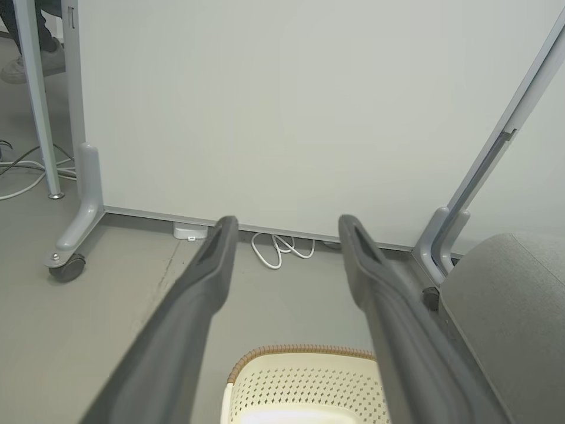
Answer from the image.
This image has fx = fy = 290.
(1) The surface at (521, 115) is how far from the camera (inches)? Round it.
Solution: The surface at (521, 115) is at a depth of 27 in.
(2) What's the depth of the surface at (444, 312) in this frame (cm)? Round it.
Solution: In this image, the depth of the surface at (444, 312) is roughly 67 cm.
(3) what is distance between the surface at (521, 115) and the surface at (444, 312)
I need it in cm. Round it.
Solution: The straight-line distance between the surface at (521, 115) and the surface at (444, 312) is 54 cm.
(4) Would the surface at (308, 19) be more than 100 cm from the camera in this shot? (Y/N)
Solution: N
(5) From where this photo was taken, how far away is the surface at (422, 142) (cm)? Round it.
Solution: The camera is separated from the surface at (422, 142) by 71 cm.
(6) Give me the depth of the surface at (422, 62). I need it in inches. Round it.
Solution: From the lens, the surface at (422, 62) is about 24 in away.
